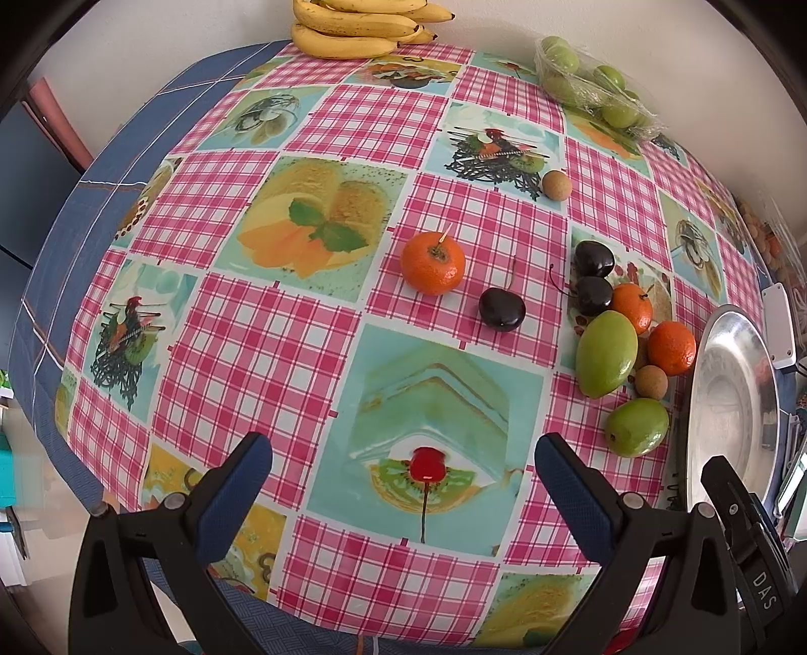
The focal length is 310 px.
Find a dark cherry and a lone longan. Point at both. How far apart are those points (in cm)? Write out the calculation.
Dark cherry: at (500, 309), depth ~ 16.7 cm
Lone longan: at (557, 186), depth ~ 19.5 cm
Difference in the image plane ~ 12.3 cm
Depth difference = 19.5 - 16.7 = 2.8 cm
Total distance = sqrt(difference in the image plane**2 + depth difference**2) = sqrt(12.3**2 + 2.8**2) = 12.6 cm
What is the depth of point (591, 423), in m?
0.169
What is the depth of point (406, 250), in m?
0.168
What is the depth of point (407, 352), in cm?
17.9
